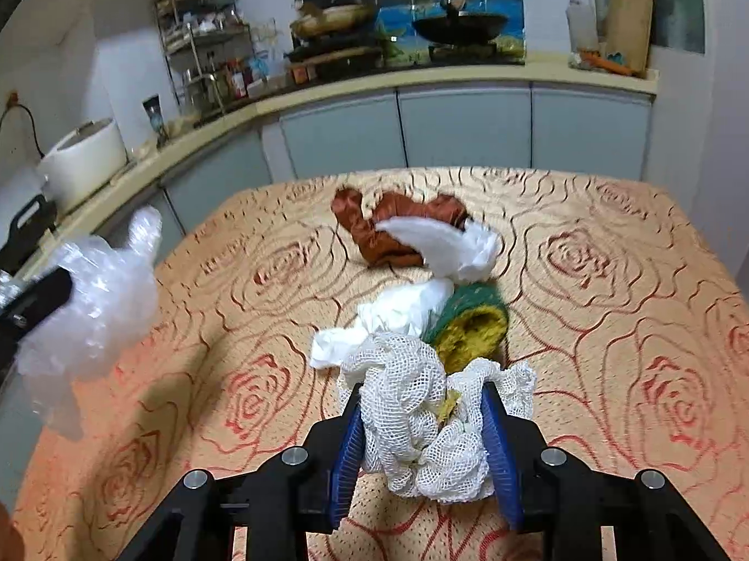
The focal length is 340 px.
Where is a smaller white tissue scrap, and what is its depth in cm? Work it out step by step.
Location: (401, 308)
Edge pixels: (312, 345), (450, 295)
Size in pixels = √((450 − 312)² + (345 − 295)²) = 147 px
Actual size ≈ 8.6 cm
Distance = focal length × actual size / size in pixels = 340 × 8.6 / 147 = 19.9 cm
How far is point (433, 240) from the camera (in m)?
0.192
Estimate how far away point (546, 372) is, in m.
0.181
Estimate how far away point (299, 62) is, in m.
0.807
